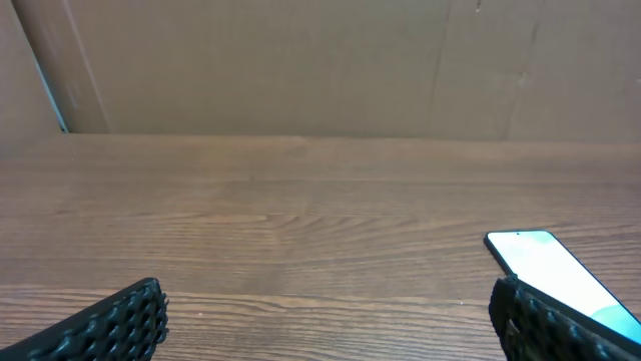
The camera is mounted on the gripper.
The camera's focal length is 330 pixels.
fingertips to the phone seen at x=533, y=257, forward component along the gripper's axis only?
0.192 m.
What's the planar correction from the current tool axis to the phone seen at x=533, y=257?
0.217 m to the right; 0.143 m down.
